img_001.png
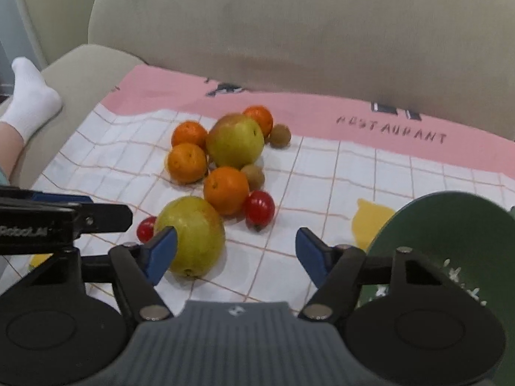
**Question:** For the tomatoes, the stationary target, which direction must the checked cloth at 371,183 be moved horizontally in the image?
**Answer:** left

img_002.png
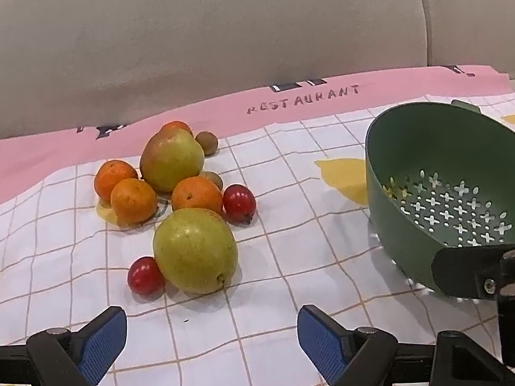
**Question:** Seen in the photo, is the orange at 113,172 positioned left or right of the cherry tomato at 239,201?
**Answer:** left

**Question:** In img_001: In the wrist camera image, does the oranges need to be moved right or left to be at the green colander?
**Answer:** right

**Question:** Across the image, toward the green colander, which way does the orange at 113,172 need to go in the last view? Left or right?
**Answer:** right

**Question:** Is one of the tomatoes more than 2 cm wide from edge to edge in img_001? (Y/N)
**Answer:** Y

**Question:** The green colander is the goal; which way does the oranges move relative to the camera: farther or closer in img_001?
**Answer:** closer

